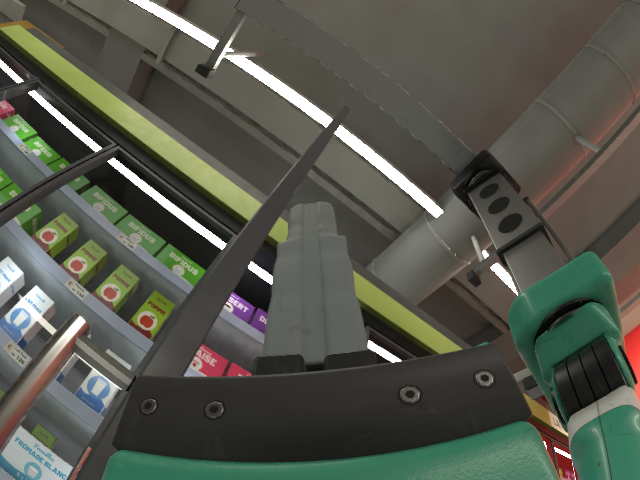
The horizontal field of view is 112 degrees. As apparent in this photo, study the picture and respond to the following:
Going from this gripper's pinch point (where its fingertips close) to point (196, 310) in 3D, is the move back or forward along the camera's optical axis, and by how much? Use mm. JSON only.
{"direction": "forward", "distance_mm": 33}

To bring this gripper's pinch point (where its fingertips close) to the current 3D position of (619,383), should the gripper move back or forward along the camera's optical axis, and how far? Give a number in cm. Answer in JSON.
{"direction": "forward", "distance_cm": 6.0}

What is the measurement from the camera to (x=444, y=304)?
292.7 cm

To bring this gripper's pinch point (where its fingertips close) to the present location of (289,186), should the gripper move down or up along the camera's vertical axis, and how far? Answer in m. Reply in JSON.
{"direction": "up", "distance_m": 0.052}

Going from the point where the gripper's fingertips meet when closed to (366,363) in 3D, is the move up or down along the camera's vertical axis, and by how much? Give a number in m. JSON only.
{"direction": "down", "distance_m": 0.040}

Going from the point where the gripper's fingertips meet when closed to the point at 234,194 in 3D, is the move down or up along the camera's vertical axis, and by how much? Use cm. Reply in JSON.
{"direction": "up", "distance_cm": 18.3}

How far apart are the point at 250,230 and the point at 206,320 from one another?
0.11 metres

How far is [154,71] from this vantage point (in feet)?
7.40

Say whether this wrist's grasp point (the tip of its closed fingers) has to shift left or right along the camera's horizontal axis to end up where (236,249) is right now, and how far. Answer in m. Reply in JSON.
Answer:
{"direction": "left", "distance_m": 0.064}

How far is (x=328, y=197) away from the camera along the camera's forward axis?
259.1 cm

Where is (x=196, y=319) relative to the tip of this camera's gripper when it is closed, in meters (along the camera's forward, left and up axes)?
(0.028, 0.075, -0.062)

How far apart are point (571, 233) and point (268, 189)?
8.799 ft

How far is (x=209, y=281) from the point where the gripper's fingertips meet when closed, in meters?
0.10

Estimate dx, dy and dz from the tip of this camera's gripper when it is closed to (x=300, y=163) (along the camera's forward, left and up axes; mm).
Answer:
(277, 23, 95)

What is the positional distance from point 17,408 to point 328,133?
0.62 m

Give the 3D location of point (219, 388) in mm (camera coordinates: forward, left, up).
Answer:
(59, 20, -30)

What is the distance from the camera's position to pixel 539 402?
1.95m

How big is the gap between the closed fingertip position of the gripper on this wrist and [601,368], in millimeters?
369

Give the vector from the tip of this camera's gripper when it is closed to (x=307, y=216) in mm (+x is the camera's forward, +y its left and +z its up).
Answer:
(-18, 2, 0)

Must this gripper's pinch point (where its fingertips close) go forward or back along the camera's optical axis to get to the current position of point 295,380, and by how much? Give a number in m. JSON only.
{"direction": "back", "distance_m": 0.108}
